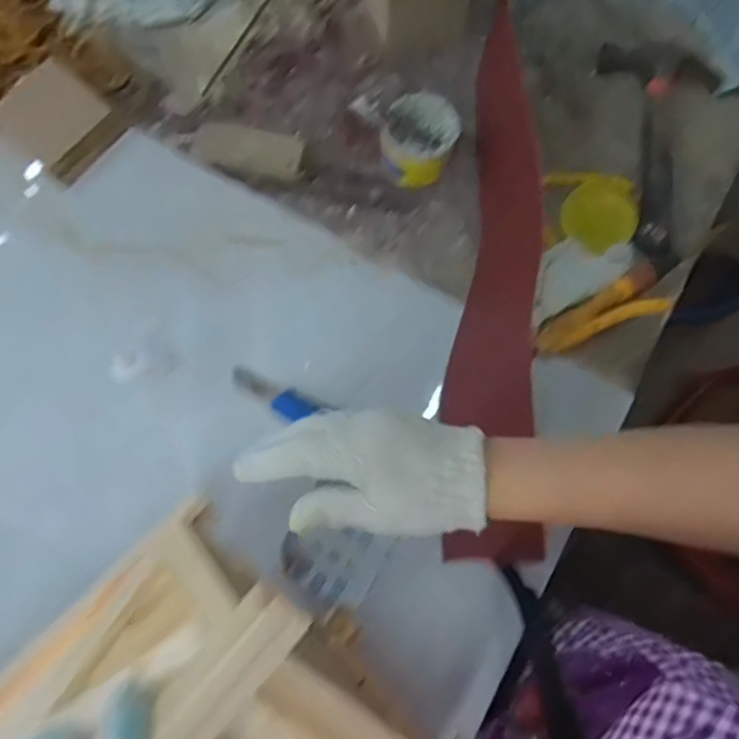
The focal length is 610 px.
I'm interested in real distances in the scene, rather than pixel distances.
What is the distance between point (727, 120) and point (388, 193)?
371 mm

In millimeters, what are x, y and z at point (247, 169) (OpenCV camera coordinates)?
(-131, -214, 654)

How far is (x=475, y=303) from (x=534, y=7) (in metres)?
0.366

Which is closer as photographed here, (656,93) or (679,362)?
(656,93)

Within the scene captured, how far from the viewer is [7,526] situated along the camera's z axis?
0.566m

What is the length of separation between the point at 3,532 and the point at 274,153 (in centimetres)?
45.9

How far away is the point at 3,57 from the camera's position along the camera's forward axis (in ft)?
2.191

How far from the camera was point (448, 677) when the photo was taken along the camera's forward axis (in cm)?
54.7

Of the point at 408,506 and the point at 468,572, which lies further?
the point at 468,572

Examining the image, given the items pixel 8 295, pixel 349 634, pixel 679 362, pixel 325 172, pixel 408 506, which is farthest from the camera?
pixel 679 362

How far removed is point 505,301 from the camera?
1.956ft

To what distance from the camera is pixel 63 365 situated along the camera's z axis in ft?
1.926

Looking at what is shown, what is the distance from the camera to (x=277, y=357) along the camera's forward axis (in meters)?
0.607

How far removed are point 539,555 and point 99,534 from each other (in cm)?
40.3

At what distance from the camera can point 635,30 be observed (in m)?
0.700

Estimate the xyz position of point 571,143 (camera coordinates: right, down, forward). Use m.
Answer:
(0.232, -0.259, 0.701)

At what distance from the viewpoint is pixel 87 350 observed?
0.590m

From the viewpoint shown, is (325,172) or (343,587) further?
(325,172)

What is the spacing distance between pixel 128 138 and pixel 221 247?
165 millimetres

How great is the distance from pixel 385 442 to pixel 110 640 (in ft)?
0.700

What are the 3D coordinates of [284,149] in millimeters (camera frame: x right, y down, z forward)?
(-91, -237, 659)

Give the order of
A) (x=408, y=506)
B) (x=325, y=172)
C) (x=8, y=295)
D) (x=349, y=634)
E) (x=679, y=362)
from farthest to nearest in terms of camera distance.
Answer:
(x=679, y=362), (x=325, y=172), (x=8, y=295), (x=349, y=634), (x=408, y=506)

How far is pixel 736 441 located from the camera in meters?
0.352
